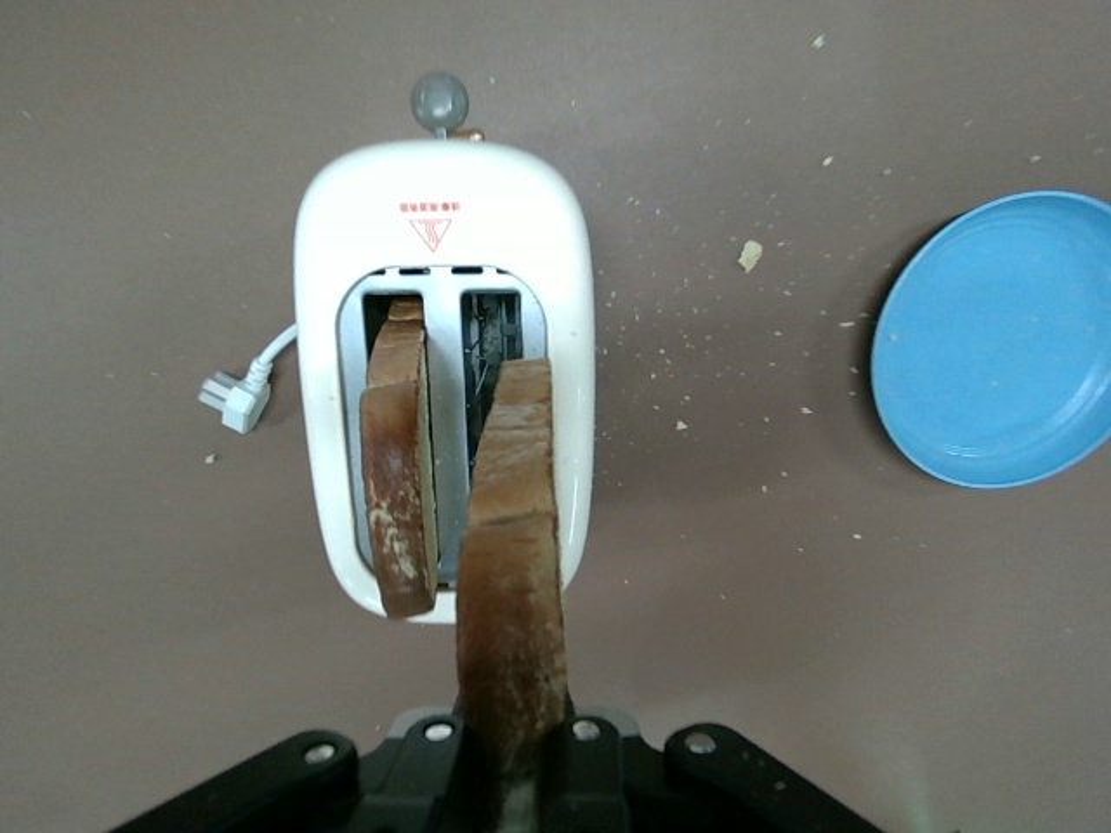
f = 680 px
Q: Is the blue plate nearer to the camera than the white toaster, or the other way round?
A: The white toaster.
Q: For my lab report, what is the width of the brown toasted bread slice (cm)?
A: Approx. 1.8 centimetres.
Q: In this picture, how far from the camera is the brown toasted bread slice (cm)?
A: Approx. 12.4 centimetres.
